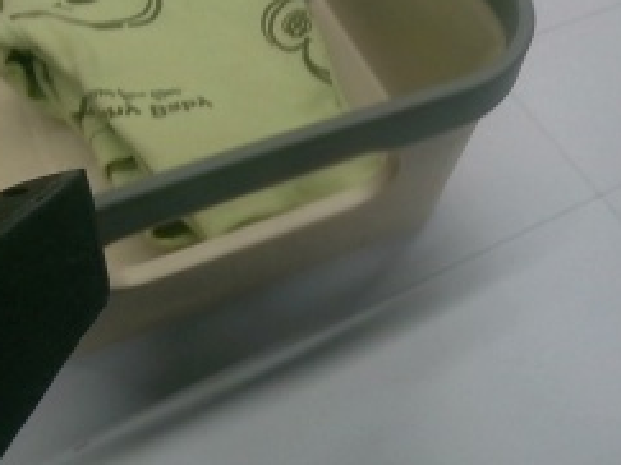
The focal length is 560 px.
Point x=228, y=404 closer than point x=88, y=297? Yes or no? No
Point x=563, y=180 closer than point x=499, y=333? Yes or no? No
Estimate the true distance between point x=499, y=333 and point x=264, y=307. Roughly 3.4 inches
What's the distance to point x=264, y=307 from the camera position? Roughly 8.0 inches
